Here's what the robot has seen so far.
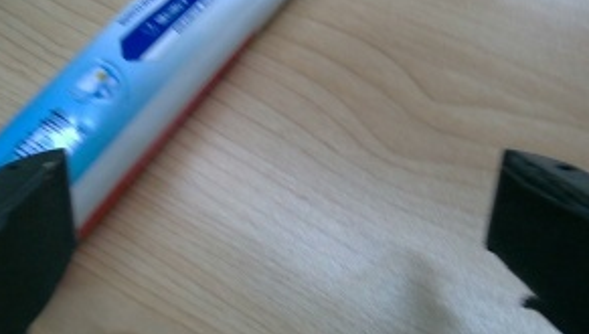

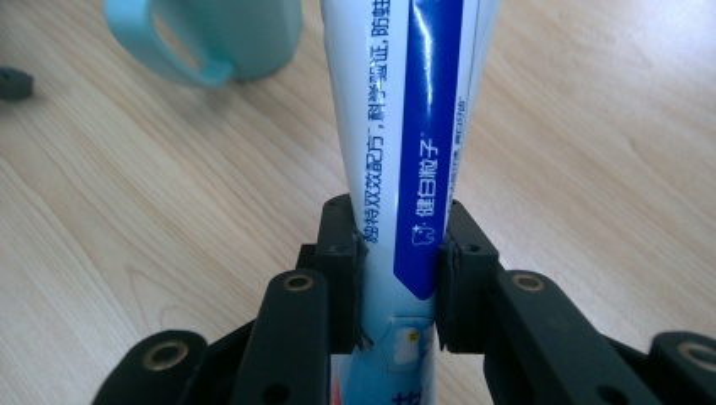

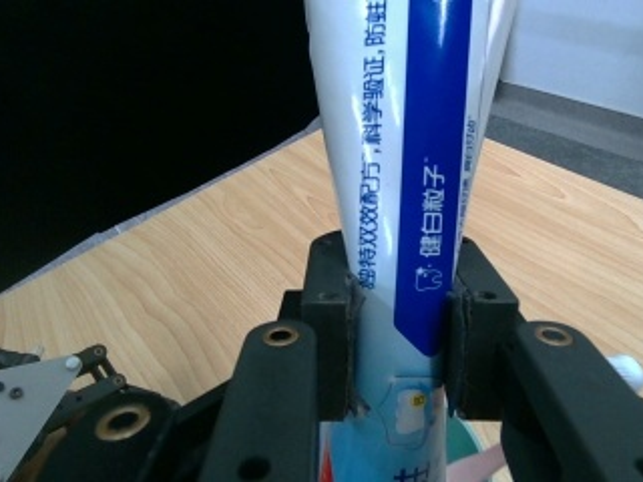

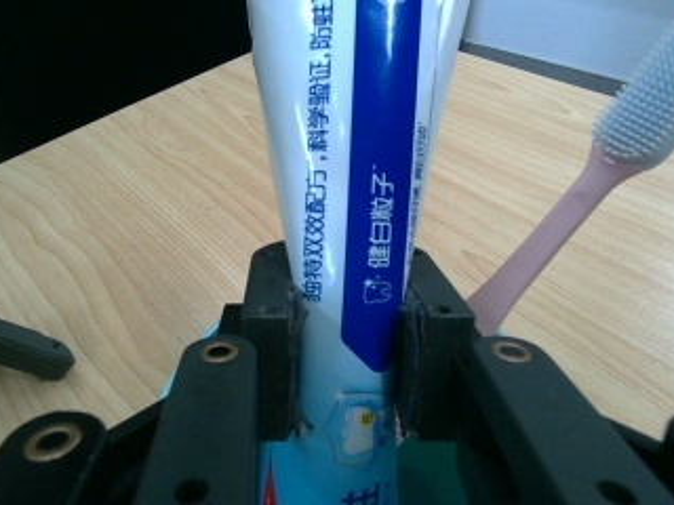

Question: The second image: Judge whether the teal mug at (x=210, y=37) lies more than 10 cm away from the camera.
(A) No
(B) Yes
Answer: (B) Yes

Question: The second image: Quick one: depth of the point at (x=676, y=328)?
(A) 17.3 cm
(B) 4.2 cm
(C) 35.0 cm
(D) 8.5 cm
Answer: (A) 17.3 cm

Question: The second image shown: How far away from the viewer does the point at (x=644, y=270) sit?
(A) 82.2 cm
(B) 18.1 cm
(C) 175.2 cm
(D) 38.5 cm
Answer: (B) 18.1 cm

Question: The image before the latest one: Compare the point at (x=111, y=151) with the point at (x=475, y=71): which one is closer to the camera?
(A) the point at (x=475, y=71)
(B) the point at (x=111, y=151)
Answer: (A) the point at (x=475, y=71)

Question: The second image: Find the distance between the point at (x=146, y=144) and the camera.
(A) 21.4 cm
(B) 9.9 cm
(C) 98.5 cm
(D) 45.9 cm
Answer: (A) 21.4 cm

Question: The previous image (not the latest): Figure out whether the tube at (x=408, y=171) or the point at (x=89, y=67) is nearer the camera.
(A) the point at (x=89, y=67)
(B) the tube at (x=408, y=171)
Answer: (B) the tube at (x=408, y=171)

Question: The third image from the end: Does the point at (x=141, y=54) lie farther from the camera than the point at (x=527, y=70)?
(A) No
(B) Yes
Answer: (A) No

